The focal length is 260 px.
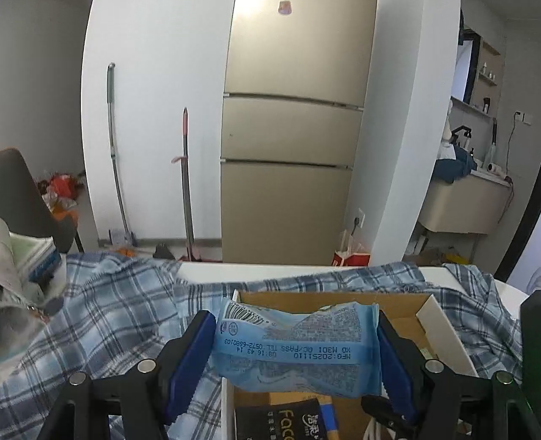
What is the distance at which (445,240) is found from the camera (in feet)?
6.274

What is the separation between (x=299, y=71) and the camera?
822 millimetres

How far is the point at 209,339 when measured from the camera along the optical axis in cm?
9.6

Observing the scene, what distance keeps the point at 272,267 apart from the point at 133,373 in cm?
32.0

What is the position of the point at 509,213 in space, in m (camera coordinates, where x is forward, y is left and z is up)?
(1.348, -1.786, 0.107)

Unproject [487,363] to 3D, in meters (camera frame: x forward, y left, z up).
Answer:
(0.209, -0.280, -0.179)

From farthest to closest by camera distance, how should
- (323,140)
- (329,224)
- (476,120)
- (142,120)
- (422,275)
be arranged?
(476,120) > (142,120) > (329,224) > (323,140) > (422,275)

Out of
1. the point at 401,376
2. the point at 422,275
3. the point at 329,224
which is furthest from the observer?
the point at 329,224

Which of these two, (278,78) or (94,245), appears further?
(94,245)

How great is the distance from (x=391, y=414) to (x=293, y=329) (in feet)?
0.352

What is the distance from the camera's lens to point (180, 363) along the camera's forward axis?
0.230 feet

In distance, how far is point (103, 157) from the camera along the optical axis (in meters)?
1.336

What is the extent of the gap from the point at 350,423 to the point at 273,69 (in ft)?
3.158

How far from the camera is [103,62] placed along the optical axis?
1.071m

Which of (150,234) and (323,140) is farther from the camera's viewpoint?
(150,234)

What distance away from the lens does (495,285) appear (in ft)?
1.038

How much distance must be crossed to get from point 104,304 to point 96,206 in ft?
5.210

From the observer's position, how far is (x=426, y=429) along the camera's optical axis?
0.037 meters

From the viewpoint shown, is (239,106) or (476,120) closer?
(239,106)

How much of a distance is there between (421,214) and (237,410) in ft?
4.982

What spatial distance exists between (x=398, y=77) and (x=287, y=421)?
4.529ft

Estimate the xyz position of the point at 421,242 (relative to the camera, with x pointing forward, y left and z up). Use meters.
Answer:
(1.780, -1.172, -0.158)

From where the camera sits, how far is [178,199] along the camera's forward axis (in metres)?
1.537
